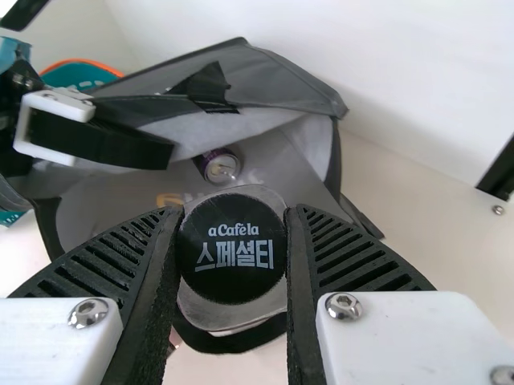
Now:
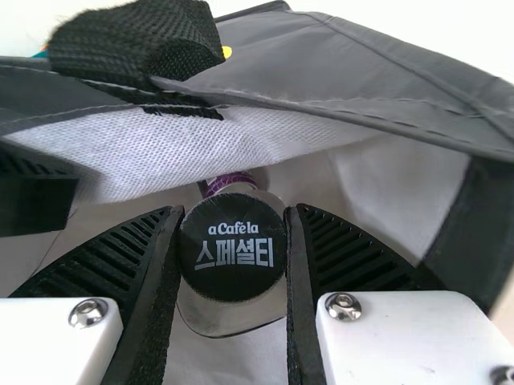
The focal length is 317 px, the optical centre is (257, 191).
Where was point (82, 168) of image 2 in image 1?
[172, 141]
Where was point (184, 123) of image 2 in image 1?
[220, 117]
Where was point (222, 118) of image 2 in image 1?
[238, 113]
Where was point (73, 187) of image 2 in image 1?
[171, 148]
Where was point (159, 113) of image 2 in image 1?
[212, 113]
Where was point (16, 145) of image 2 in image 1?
[143, 131]
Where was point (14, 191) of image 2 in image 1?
[153, 148]
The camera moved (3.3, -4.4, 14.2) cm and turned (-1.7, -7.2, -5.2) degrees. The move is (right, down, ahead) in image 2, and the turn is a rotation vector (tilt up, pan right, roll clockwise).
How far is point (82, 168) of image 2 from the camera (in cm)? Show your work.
In image 1: (172, 141)
Lens distortion: small
Corrected for the turn = (172, 141) rotated by (1.7, 7.2, 5.2) degrees = (218, 127)
Shift in x = 218 - 82 = 136 px
Pixels from centre = 218 - 257 = -39 px
Depth = (focal length * move right - pixels from centre * move ahead) / shift = (317 * 3.3 - (-39) * 14.2) / 136 = (1046.1 - (-553.8)) / 136 = 1599.9 / 136 = 11.8 cm
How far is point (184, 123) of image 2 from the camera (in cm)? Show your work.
In image 1: (220, 117)
Lens distortion: small
Corrected for the turn = (220, 117) rotated by (1.7, 7.2, 5.2) degrees = (267, 106)
Shift in x = 267 - 184 = 83 px
Pixels from centre = 267 - 257 = 10 px
Depth = (focal length * move right - pixels from centre * move ahead) / shift = (317 * 3.3 - 10 * 14.2) / 83 = (1046.1 - 142) / 83 = 904.1 / 83 = 10.9 cm
